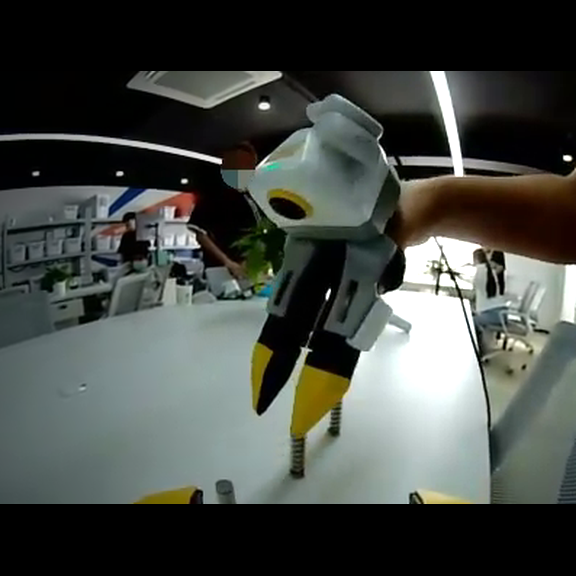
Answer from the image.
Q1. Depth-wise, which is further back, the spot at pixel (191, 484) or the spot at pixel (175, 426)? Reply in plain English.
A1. The spot at pixel (175, 426) sits farther back.

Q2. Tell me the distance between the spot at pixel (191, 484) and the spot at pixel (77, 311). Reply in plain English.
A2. The distance is about 259.1cm.

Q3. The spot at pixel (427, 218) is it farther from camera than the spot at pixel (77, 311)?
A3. no

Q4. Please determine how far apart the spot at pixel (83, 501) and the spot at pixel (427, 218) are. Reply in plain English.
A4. They're about 38.1cm apart.

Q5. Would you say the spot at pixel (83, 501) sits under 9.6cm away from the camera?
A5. no

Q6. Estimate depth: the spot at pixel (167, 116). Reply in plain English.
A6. The spot at pixel (167, 116) sits about 356.7cm away.

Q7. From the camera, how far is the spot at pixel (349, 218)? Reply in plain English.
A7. Looks like 16.6cm.

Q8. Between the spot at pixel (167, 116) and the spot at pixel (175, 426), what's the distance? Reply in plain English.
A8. About 442.3cm, straight-line.

